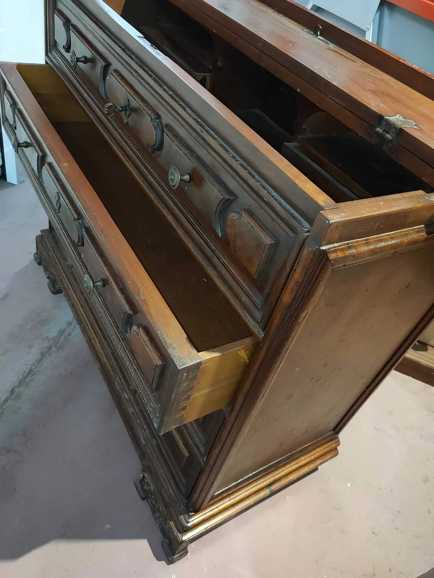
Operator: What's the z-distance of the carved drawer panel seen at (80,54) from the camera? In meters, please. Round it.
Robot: 1.4 metres
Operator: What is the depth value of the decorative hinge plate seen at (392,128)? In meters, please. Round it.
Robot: 0.9 metres
